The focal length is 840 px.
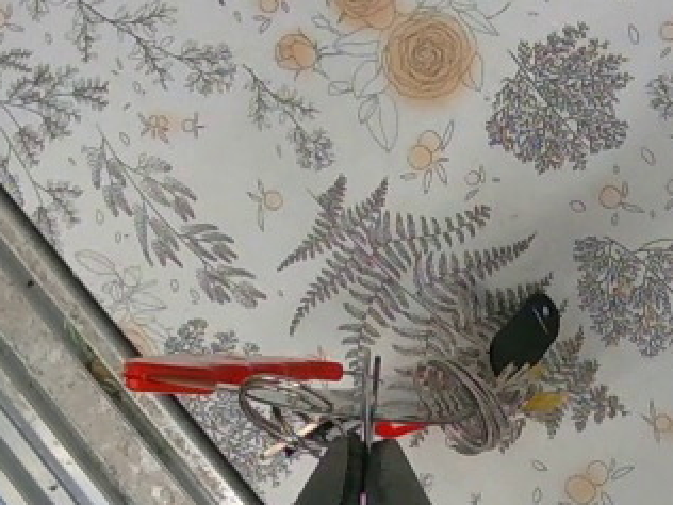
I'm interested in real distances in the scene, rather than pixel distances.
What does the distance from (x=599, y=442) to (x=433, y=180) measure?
13.1 cm

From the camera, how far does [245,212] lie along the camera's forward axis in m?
0.375

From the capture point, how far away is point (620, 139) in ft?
1.146

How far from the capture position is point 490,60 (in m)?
0.363

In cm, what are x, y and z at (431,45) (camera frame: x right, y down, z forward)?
(4.1, -8.8, 36.9)

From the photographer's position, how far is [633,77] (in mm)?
351

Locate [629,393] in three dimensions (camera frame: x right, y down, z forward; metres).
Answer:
(0.121, 0.058, 0.336)

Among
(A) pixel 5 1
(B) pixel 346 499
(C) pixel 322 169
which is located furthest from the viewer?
(A) pixel 5 1

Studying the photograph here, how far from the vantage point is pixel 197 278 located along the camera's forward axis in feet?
1.233

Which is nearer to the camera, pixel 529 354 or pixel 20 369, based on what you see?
pixel 529 354

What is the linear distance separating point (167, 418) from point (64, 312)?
2.71 inches

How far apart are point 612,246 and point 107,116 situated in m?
0.231

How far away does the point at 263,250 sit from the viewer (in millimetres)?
372

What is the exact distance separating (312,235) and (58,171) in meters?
0.123

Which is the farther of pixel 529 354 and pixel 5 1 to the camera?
pixel 5 1

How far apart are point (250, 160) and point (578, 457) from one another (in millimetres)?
191

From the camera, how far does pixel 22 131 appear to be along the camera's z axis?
39.9 cm

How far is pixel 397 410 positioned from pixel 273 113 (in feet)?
0.462

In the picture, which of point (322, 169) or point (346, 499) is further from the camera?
point (322, 169)

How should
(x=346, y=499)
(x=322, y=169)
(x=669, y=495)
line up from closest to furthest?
(x=346, y=499), (x=669, y=495), (x=322, y=169)

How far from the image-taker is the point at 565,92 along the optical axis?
1.167ft

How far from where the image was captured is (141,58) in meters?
0.392

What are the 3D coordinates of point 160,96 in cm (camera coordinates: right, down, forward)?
(-7.9, -6.9, 38.8)
